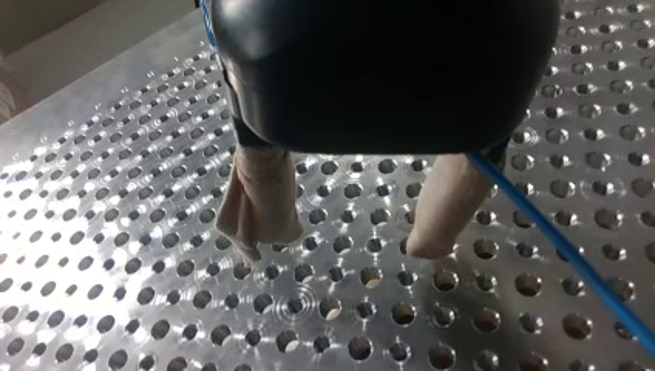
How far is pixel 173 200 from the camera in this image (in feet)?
0.785

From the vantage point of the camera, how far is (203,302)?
19.8 centimetres

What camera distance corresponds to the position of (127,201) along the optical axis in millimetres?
247

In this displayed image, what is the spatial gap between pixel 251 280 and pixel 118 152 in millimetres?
135

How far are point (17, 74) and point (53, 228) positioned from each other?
2.116m

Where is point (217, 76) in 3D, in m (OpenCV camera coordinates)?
(-0.073, -0.078, 0.297)

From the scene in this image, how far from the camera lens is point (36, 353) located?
0.204 m

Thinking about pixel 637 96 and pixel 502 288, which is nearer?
pixel 502 288

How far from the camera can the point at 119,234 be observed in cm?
23.5

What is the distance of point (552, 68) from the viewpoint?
226mm

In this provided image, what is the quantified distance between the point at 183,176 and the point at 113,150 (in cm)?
6.1

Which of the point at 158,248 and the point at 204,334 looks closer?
the point at 204,334

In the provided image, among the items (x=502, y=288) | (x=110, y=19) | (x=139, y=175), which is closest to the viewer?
(x=502, y=288)

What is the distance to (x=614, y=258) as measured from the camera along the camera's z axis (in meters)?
0.165

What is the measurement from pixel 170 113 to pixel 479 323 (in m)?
0.216

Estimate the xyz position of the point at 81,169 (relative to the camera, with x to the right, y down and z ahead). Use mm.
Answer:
(-147, -18, 275)

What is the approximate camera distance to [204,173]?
250mm

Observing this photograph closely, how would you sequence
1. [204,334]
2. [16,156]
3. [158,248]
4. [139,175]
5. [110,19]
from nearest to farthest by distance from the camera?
[204,334], [158,248], [139,175], [16,156], [110,19]

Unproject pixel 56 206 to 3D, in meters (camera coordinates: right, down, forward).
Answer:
(-0.153, 0.003, 0.260)

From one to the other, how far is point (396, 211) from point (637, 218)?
0.088 m

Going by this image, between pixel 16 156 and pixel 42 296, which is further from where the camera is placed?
pixel 16 156

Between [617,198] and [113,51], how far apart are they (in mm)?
2031

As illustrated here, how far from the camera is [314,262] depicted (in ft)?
0.639
